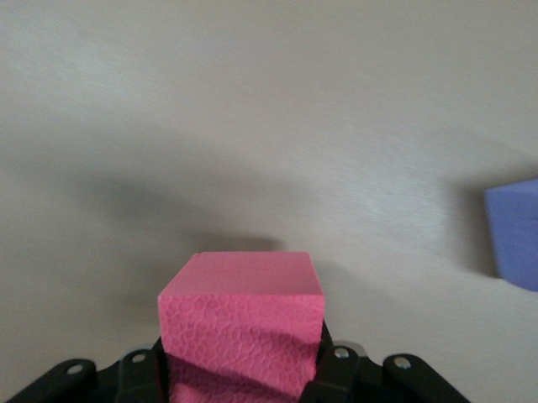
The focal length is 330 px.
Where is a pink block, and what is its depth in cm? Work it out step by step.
Pixel: (241, 312)
Edge pixels: (160, 327), (321, 327)
Span in the image = 321 - 160 = 161 px
Physical span ≈ 5.9 cm
Depth = focal length * physical span / span in the image = 330 * 5.9 / 161 = 12.1 cm
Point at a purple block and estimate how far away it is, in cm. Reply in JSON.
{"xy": [510, 203], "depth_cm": 18.0}
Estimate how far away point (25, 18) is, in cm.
19.7
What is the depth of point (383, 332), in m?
0.205
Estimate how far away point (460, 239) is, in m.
0.202
